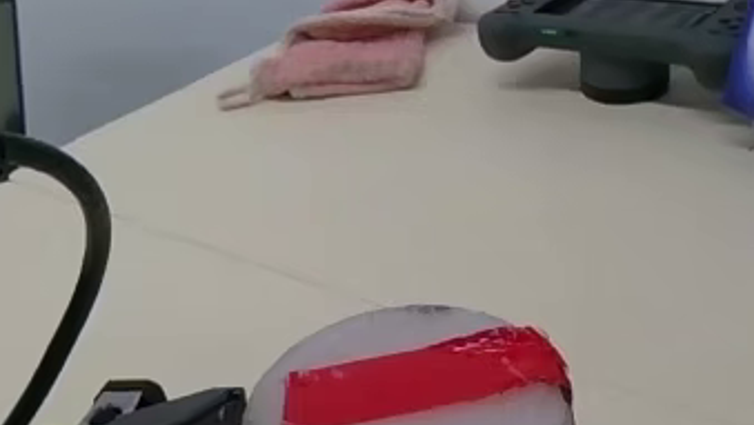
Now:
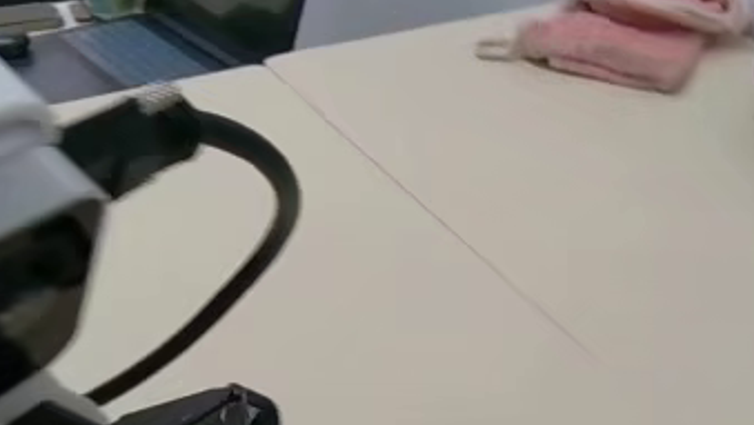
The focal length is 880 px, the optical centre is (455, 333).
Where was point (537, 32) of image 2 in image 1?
[270, 69]
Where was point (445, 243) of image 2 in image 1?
[260, 276]
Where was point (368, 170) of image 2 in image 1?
[157, 238]
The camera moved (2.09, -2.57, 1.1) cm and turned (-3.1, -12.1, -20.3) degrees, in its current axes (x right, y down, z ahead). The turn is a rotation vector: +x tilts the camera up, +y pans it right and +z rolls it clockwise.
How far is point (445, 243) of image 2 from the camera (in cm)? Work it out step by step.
Same point in image 1: (260, 276)
Lens distortion: small
Corrected for the turn = (260, 276) rotated by (3.1, 12.1, 20.3) degrees = (484, 199)
Disparity in y = 199 − 243 = -44 px
Pixels from centre = 199 − 333 = -134 px
Depth = (focal length × move down − pixels from centre × move ahead) / disparity = (880 × (-2.57) − (-134) × 1.1) / (-44) = (-2261.6 − (-147.4)) / (-44) = -2114.2 / (-44) = 48.0 cm
